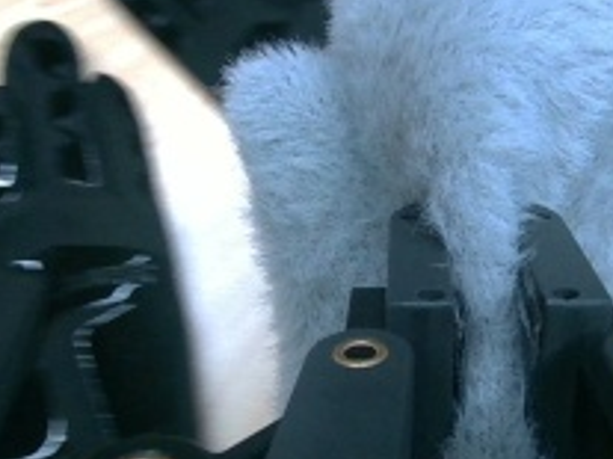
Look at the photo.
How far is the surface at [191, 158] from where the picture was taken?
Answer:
approximately 0.256 m
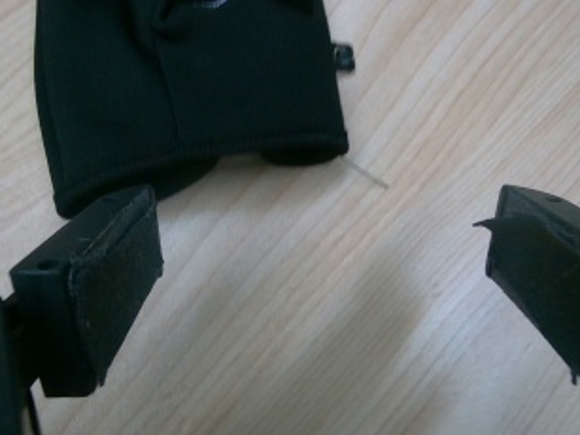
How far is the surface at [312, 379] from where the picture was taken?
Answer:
approximately 0.115 m
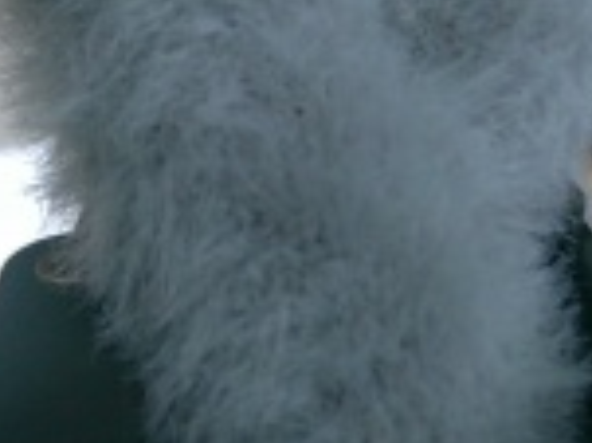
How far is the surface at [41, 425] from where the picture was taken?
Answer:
approximately 0.061 m
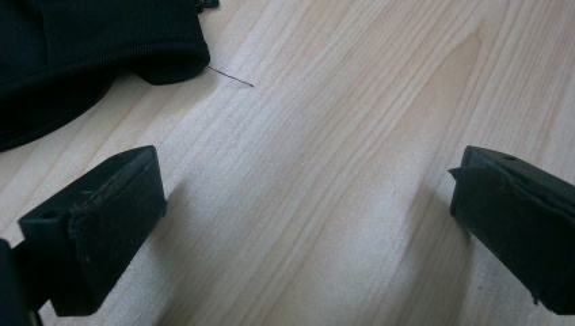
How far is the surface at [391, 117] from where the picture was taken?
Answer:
approximately 0.108 m
